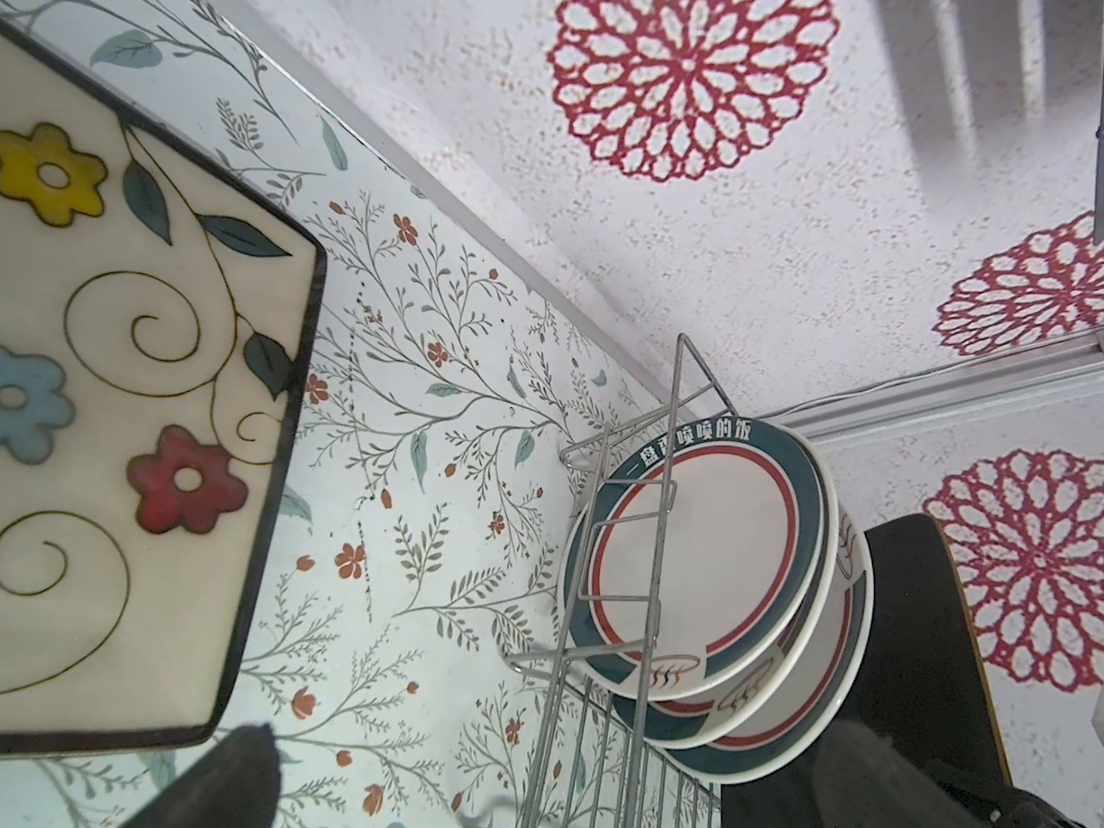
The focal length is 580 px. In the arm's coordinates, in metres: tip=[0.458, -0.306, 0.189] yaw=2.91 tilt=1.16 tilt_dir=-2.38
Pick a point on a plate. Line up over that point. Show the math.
Plate: pixel (789, 720)
Where the gripper would land: (145, 733)
Gap right in the picture ≈ 0.275 m
Gap up in the picture ≈ -0.004 m
Picture right, in the arm's axes = (cos(yaw), sin(yaw)) = (cos(2.91), sin(2.91)) = (-0.973, 0.230)
Picture up, in the arm's axes = (-sin(yaw), cos(yaw)) = (-0.230, -0.973)
Move = gap right × picture right + gap up × picture up = 0.275 × (-0.973, 0.230) + (-0.004) × (-0.230, -0.973) = (-0.267, 0.067) m
Target = tip + move = (0.458, -0.306) + (-0.267, 0.067) = (0.191, -0.239) m
Length of the move = √((-0.267)² + 0.067²) = 0.275 m
Lined up already (within 0.02 m)? 0.275 ≥ 0.02, so no
